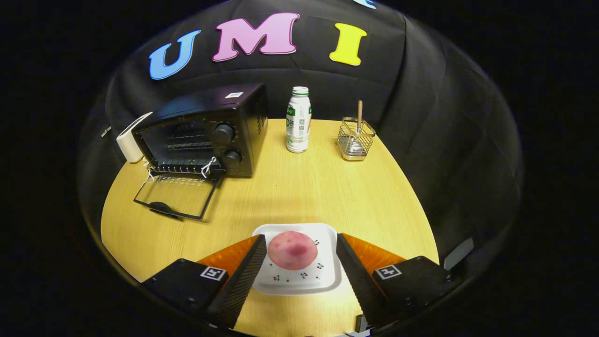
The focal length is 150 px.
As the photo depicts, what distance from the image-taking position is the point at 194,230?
23.7 centimetres

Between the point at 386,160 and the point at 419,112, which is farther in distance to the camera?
the point at 419,112

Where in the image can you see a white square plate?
(322, 276)

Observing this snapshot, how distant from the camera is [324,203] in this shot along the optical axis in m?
0.318

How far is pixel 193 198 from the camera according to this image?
29.2cm

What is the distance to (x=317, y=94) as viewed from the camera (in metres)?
0.623

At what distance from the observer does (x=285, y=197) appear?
12.71 inches

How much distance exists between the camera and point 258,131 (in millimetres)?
347

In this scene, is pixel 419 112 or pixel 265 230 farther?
pixel 419 112

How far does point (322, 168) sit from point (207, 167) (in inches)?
11.11

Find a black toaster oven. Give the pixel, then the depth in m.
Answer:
(206,133), 0.240 m

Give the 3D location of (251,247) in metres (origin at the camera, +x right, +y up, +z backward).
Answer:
(-0.044, -0.072, -0.112)

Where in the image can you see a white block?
[131, 141]

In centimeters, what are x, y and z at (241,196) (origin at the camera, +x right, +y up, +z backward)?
(-13.6, -5.6, -31.4)

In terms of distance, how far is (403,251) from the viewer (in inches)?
9.08

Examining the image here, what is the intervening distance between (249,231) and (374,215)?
0.852ft

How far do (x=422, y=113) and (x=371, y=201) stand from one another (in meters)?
0.684

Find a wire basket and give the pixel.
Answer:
(356, 138)

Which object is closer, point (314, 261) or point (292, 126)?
point (314, 261)

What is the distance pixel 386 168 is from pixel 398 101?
1.920 feet

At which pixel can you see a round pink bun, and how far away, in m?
(292, 250), 0.235 m

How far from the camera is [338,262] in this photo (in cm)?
22.3

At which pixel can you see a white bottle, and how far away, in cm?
[298,120], 35.8 cm
